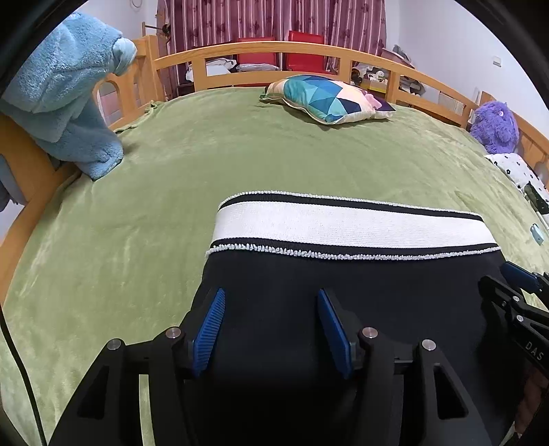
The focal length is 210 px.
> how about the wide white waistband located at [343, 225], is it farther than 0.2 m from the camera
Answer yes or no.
No
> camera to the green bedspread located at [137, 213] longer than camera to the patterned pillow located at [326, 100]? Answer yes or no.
No
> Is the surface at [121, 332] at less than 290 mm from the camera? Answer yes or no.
Yes
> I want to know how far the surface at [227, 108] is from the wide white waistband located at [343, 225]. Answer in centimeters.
62.6
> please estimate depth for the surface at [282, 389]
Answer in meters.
0.080
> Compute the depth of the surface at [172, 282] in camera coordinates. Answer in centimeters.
17.8
